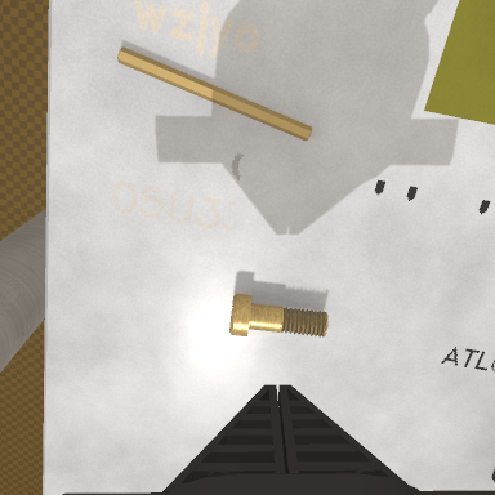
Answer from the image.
how much left or right till im lined up with the driver bit left: 0.023 m
How long is a straight line from the fingertips to the bolt at (275, 319)? about 0.045 m
In this wrist-cam shot, is the spot at pixel (145, 487) on the left or the right side of the fingers? left
Checking alignment with the spot at pixel (65, 102): does the arm go left or right? left
The distance from the gripper fingertips to the spot at pixel (92, 276) is what? about 0.103 m
how far do I still have to push forward to be even with the driver bit about 0.052 m
